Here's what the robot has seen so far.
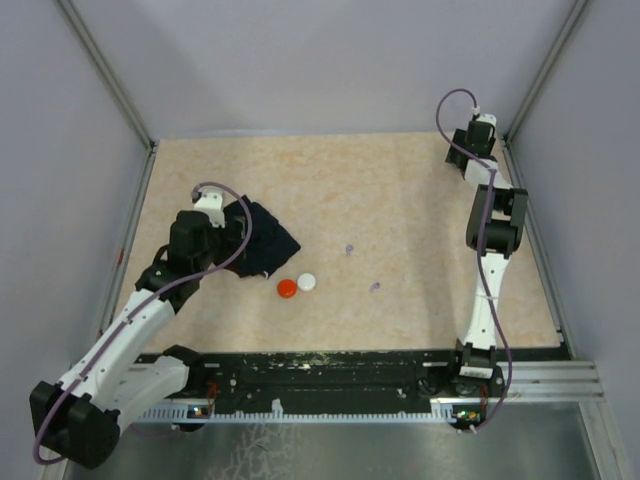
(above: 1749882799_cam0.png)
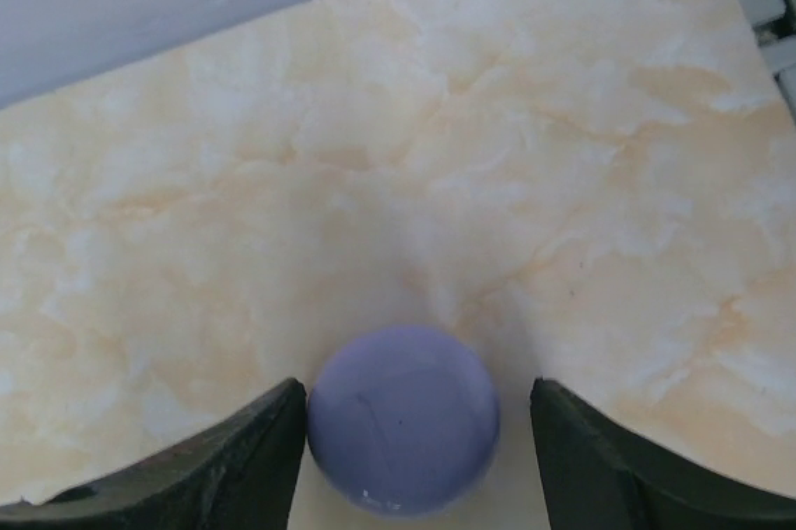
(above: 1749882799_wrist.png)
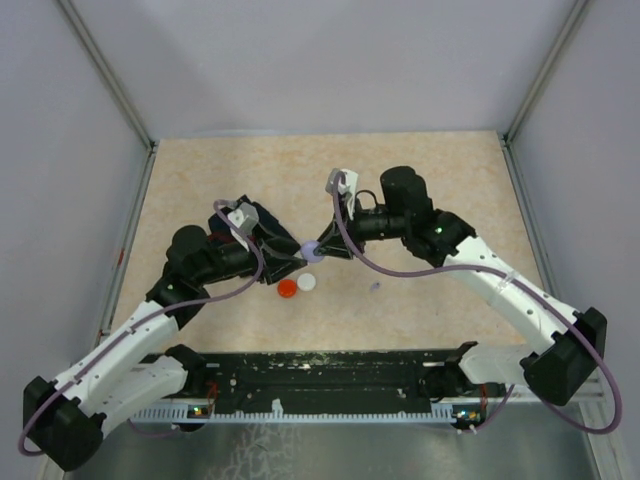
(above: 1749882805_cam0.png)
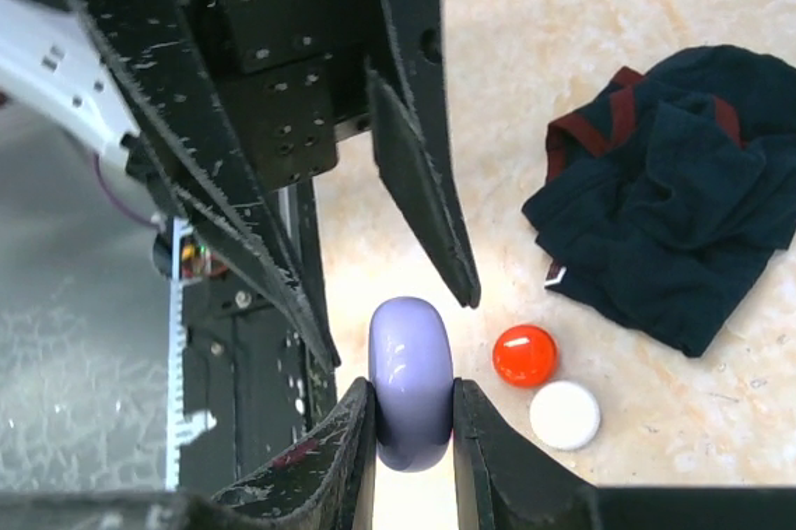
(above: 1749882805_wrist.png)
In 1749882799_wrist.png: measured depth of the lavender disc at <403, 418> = 0.130 meters
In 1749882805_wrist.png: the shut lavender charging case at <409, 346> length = 0.046 meters
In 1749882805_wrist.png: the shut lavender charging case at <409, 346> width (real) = 0.020 meters
